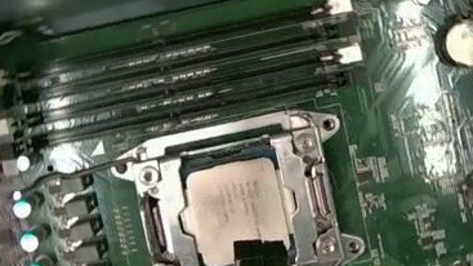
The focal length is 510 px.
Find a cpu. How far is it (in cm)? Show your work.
Position in the image: (233, 203)
Edges: (185, 227), (282, 198)
Apparent size = √((282 - 185)² + (227 - 198)²) = 101 px
True size ≈ 4.4 cm
Distance from the camera = focal length · true size / apparent size = 510 · 4.4 / 101 = 22.2 cm
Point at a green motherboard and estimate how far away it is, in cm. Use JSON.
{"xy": [428, 122], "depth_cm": 22.7}
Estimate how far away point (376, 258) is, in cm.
22.7
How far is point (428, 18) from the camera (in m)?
0.23
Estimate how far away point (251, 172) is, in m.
0.22
